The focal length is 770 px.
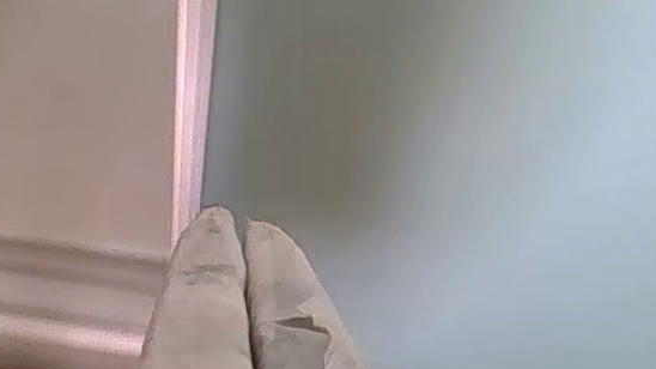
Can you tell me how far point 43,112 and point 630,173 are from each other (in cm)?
47.7

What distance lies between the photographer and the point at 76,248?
59.6cm

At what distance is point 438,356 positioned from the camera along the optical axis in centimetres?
52.9

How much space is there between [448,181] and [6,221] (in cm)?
38.8

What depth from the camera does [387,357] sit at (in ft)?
1.713

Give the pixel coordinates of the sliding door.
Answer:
(569, 110)

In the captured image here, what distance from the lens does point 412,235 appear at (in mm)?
401

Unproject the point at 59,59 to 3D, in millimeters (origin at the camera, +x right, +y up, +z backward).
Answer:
(-244, 116, -683)

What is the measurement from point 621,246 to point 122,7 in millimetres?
505

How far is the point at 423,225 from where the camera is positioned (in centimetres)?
39.3

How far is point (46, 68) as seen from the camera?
2.211 feet

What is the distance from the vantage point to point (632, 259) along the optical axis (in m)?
0.421

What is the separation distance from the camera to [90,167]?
0.633 meters

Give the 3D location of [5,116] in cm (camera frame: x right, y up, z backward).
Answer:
(-28.0, 6.2, -64.0)

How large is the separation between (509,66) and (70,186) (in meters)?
0.421
